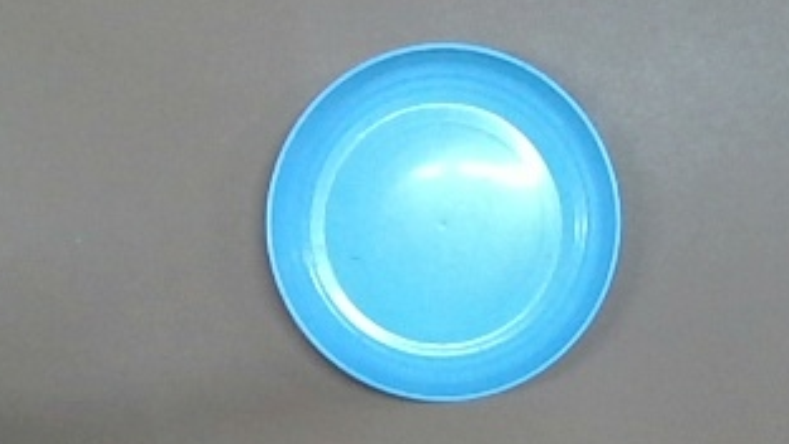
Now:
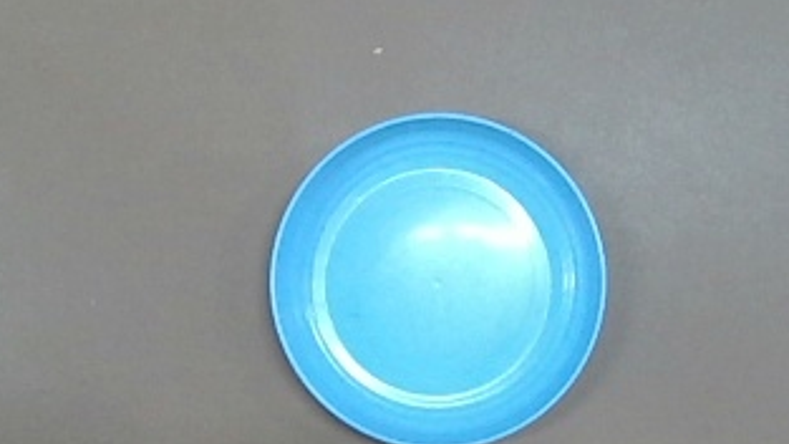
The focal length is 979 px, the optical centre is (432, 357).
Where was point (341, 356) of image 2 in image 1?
[340, 302]
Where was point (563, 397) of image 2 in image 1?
[571, 347]
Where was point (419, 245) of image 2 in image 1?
[424, 185]
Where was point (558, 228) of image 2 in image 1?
[570, 169]
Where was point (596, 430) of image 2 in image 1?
[604, 381]
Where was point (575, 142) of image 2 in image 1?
[591, 77]
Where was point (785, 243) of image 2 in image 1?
out of view
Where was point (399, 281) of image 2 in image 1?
[402, 222]
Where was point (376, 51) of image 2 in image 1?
out of view
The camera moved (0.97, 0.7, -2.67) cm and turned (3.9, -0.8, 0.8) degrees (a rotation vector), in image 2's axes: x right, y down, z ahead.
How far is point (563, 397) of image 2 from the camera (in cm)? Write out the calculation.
In image 1: (571, 347)
Lens distortion: small
Corrected for the turn = (571, 347) rotated by (-3.9, 0.8, -0.8) degrees = (586, 412)
Shift in x = 586 - 563 = 23 px
Pixels from centre = 586 - 432 = 154 px
Depth = (focal length * move right - pixels from centre * move ahead) / shift = (979 * 0.97 - 154 * (-2.67)) / 23 = (949.63 - (-411.18)) / 23 = 1360.81 / 23 = 59.2 cm
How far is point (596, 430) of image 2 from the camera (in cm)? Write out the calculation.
In image 1: (604, 381)
Lens distortion: small
Corrected for the turn = (604, 381) rotated by (-3.9, 0.8, -0.8) degrees = (620, 446)
Shift in x = 620 - 596 = 24 px
Pixels from centre = 620 - 432 = 188 px
Depth = (focal length * move right - pixels from centre * move ahead) / shift = (979 * 0.97 - 188 * (-2.67)) / 24 = (949.63 - (-501.96)) / 24 = 1451.59 / 24 = 60.5 cm
